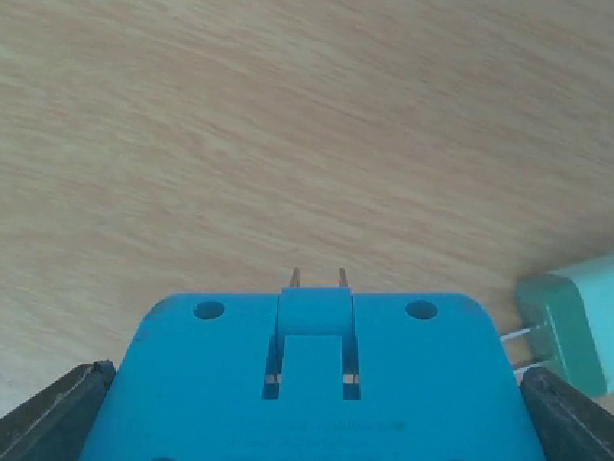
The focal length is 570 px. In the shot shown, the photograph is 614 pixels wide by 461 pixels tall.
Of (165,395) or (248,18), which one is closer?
(165,395)

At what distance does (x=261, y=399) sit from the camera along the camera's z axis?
87 mm

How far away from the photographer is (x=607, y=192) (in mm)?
217

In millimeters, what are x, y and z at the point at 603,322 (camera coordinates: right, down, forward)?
(98, 30, 189)

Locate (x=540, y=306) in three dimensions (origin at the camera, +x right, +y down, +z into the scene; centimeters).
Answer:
(8.0, 2.6, 19.7)

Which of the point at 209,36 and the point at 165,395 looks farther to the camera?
the point at 209,36

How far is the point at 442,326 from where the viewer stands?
101mm

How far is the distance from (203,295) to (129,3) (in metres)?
0.145

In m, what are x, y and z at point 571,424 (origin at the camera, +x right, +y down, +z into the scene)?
(0.034, 0.025, 0.074)

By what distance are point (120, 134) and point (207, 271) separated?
2.38 inches

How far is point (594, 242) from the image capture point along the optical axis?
217 millimetres

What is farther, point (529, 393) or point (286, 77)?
point (286, 77)

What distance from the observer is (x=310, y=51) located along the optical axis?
8.31 inches

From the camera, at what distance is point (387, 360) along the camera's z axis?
0.307 ft

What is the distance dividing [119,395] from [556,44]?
20.3cm

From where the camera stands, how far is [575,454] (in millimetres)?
72

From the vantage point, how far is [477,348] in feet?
0.316

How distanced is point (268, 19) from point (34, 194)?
0.109 m

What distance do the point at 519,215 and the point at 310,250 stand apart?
8.0 cm

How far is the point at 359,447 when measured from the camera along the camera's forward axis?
3.10 inches

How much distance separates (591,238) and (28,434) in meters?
0.205
